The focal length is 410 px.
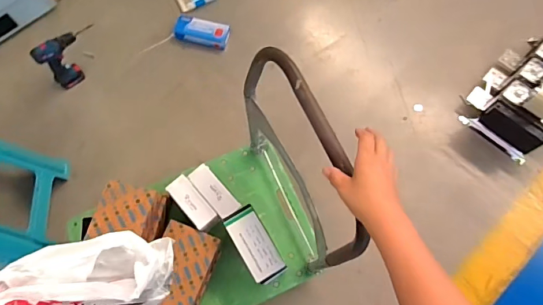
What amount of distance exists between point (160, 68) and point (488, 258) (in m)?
1.33

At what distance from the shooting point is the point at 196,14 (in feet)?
5.33

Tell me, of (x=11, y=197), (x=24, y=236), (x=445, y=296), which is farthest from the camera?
(x=11, y=197)

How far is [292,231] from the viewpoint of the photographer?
3.988 feet

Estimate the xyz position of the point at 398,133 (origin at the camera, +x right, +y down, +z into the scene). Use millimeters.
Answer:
(442, -65, 1407)

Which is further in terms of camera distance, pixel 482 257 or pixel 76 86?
pixel 76 86

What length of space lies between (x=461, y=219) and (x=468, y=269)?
0.16 metres

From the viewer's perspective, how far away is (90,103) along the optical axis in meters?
1.52

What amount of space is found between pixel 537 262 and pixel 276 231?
1063 millimetres

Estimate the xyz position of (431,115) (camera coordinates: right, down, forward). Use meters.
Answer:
(0.581, -0.136, 1.476)

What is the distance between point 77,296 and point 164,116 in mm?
1164

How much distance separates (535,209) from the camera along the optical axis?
4.397ft

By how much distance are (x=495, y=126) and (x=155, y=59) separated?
1267 millimetres

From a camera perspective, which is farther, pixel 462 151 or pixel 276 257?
pixel 462 151

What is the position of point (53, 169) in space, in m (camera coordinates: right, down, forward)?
(-0.704, 0.055, 1.309)

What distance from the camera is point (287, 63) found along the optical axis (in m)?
0.72

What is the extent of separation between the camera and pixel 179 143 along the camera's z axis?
58.85 inches

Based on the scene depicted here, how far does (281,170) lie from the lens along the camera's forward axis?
49.44 inches

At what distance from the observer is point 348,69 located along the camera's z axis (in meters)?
1.55

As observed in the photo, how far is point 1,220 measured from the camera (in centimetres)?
131.3

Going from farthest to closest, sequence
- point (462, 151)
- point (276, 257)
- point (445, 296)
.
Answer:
1. point (462, 151)
2. point (276, 257)
3. point (445, 296)

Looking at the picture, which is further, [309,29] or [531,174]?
[309,29]

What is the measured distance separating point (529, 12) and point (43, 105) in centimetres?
191.7
